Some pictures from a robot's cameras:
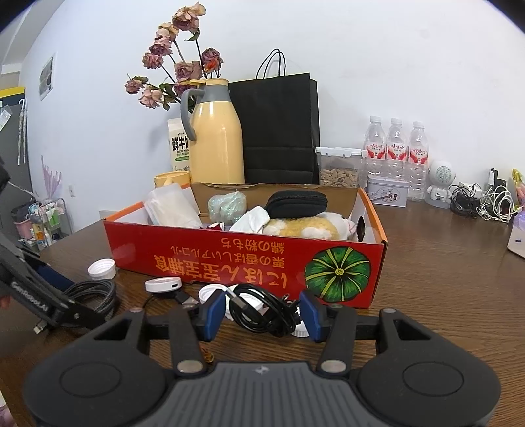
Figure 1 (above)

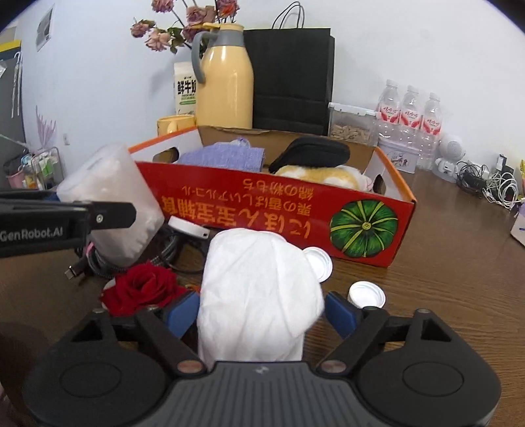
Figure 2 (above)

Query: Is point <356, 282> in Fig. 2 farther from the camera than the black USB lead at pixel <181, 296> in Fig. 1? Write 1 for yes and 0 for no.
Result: 0
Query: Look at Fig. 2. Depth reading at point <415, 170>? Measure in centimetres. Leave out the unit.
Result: 50.6
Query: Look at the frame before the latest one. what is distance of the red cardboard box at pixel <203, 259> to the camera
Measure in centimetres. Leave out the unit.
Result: 24.2
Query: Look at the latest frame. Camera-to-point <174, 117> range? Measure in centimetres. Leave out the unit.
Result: 53.1
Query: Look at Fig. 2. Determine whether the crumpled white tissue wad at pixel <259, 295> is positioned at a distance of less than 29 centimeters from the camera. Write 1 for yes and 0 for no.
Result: 1
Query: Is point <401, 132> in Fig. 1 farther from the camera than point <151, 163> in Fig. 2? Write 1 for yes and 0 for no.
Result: 1
